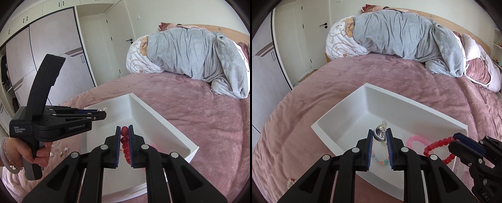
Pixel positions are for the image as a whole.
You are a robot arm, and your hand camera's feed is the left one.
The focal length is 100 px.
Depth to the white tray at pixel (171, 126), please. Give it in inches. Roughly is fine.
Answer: 7
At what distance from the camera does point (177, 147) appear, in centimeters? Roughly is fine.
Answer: 14
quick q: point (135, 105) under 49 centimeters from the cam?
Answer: yes
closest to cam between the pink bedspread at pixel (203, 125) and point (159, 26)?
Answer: pink bedspread at pixel (203, 125)
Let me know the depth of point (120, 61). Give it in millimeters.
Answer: 2286
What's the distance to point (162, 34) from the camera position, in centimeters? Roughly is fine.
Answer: 60
